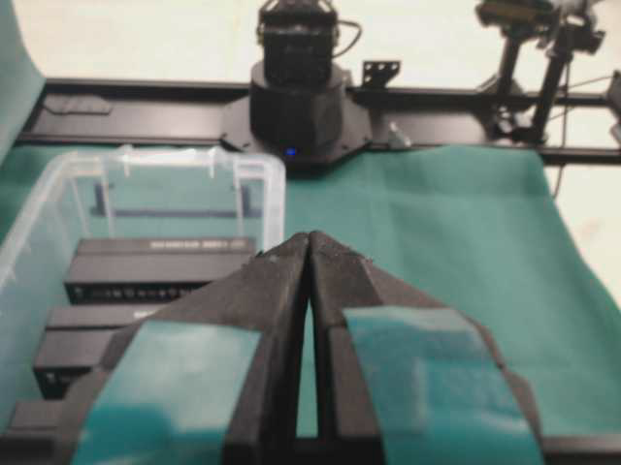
Q: Is pixel 401,229 in front of pixel 144,418, as seen from the camera? Reply YES or NO.
A: NO
Q: Pick the farther one: pixel 356,272 or pixel 472,406.
A: pixel 356,272
Q: Which is at less depth: pixel 122,422 or pixel 455,232?
A: pixel 122,422
Q: What depth would a depth sensor at the camera report for pixel 49,44?
A: 194.3 centimeters
Q: Using depth, how far is pixel 122,422 from pixel 472,406?
A: 5.0 centimeters
